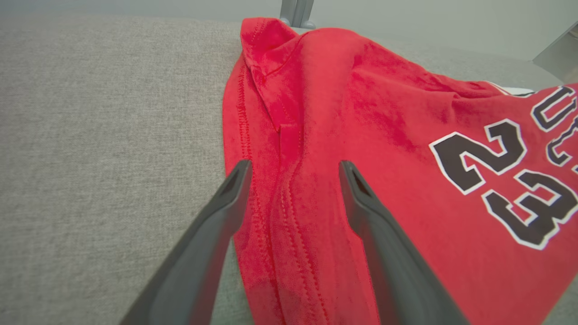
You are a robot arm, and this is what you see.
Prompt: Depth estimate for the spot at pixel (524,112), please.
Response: Approx. 6.6 inches.

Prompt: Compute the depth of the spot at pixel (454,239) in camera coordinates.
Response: Approx. 5.0 inches.

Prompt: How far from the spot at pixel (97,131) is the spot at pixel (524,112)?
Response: Approx. 12.1 inches.

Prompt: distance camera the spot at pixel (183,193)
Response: Approx. 4.8 inches.

